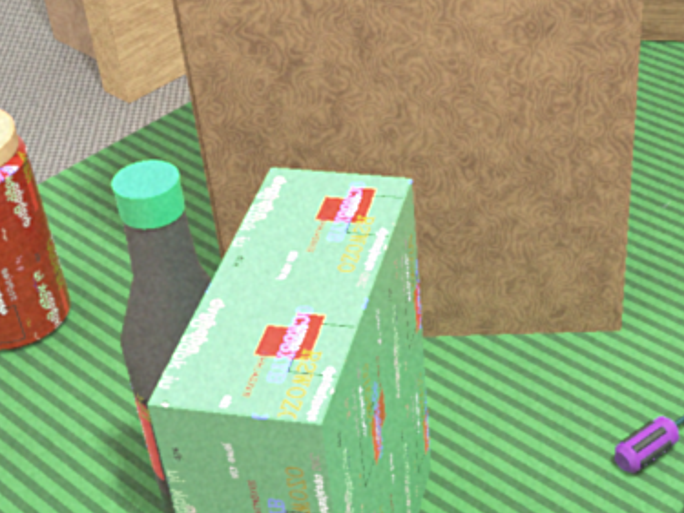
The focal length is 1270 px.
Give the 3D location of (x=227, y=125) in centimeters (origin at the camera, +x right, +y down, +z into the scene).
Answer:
(-6.6, -7.6, 74.3)

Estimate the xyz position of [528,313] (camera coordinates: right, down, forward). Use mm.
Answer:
(120, 37, 817)

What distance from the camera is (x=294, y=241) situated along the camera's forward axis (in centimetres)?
58.4

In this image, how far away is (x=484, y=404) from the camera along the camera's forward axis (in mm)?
780

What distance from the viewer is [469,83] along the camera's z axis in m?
0.715

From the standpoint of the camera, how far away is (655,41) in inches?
43.94

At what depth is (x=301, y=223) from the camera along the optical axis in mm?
595

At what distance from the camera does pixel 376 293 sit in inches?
22.23

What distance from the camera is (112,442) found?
2.576 ft

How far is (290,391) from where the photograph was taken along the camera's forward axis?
0.507 metres

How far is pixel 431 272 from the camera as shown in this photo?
31.54 inches
